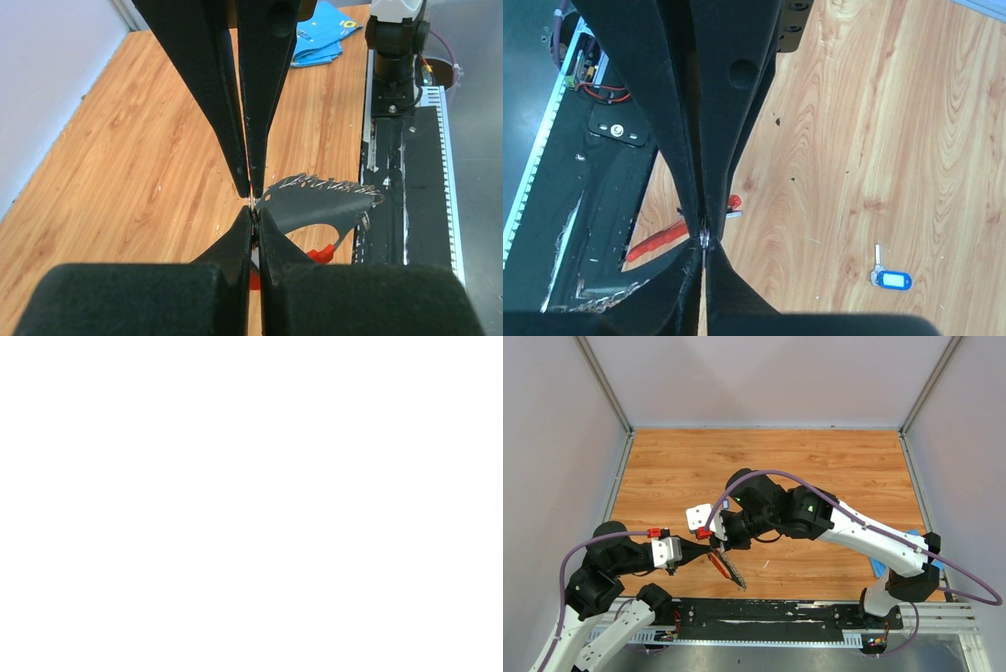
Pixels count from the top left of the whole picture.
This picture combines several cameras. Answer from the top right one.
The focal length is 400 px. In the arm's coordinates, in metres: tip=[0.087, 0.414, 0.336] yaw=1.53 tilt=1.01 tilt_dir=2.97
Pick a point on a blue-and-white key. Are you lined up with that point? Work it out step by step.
Blue-and-white key: pixel (891, 280)
Going straight down, the gripper lands at: (657, 244)
Error right in the picture ≈ 0.294 m
Error up in the picture ≈ -0.044 m
Picture right, in the arm's axes = (cos(yaw), sin(yaw)) = (cos(1.53), sin(1.53)) = (0.041, 0.999)
Picture up, in the arm's axes = (-sin(yaw), cos(yaw)) = (-0.999, 0.041)
Move = error right × picture right + error up × picture up = 0.294 × (0.041, 0.999) + (-0.044) × (-0.999, 0.041) = (0.056, 0.292) m
Goal = tip + move = (0.087, 0.414) + (0.056, 0.292) = (0.143, 0.706) m
Length of the move = √(0.056² + 0.292²) = 0.297 m
Lined up (within 0.02 m)? 0.297 ≥ 0.02, so no
